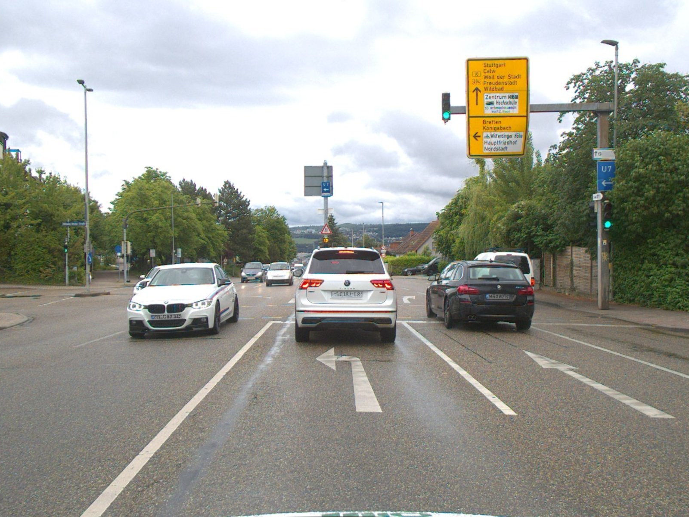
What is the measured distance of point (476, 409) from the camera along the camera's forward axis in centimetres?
680

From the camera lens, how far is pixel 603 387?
8.29 metres

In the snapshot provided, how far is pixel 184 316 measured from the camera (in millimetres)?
14126

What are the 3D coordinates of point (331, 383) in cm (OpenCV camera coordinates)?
(-15, 141, 826)

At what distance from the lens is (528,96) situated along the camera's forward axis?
2191 cm

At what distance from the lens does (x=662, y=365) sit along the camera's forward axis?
10142 millimetres

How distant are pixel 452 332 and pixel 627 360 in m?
4.17

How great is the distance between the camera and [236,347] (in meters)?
11.7

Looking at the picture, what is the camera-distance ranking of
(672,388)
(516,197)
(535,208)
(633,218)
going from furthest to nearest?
(516,197), (535,208), (633,218), (672,388)

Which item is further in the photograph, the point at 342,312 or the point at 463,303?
the point at 463,303

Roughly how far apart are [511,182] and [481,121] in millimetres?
14124

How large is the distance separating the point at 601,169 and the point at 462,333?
35.1 ft

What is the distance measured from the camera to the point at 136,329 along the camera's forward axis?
15.9m

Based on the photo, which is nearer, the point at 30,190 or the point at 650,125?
the point at 650,125

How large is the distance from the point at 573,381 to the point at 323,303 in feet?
14.7

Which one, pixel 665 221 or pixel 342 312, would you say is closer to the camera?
pixel 342 312

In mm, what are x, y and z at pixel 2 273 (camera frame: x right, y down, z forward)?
(-22666, 944, 45909)

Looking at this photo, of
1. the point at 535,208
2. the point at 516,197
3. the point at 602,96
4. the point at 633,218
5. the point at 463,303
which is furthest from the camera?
the point at 516,197

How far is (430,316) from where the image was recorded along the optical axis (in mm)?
18358

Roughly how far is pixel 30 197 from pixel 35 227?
1.95 meters

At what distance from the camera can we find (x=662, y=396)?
25.8 ft

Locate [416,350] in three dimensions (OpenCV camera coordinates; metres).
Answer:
(1.16, 1.42, 11.22)

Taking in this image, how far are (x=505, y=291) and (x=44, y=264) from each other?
40.3 m
